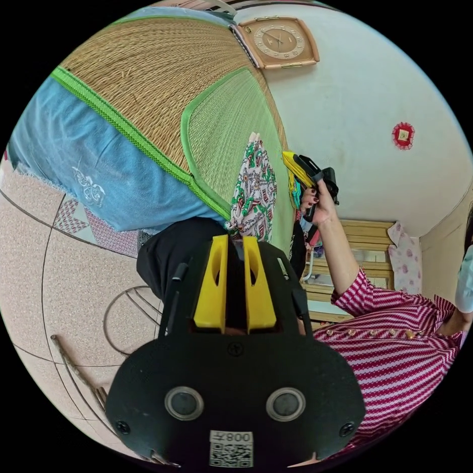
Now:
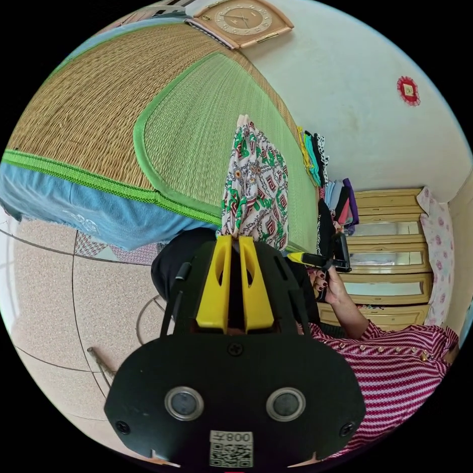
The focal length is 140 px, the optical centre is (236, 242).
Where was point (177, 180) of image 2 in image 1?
[206, 173]
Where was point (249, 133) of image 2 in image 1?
[257, 149]
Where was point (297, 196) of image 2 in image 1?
[279, 214]
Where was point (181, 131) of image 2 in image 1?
[214, 132]
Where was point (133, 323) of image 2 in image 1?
[101, 315]
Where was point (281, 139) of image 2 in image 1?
[275, 160]
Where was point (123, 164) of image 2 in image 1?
[170, 141]
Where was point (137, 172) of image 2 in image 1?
[179, 153]
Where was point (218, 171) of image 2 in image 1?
[233, 175]
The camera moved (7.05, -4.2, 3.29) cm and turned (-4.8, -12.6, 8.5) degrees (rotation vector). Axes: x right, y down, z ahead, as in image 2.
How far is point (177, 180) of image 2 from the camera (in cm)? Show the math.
Match in image 1: (206, 173)
Lens distortion: too large to triangulate
Depth by eye ≈ 20.1 cm
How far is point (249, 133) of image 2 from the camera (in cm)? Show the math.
Match in image 1: (257, 149)
Lens distortion: too large to triangulate
Depth by eye ≈ 32.6 cm
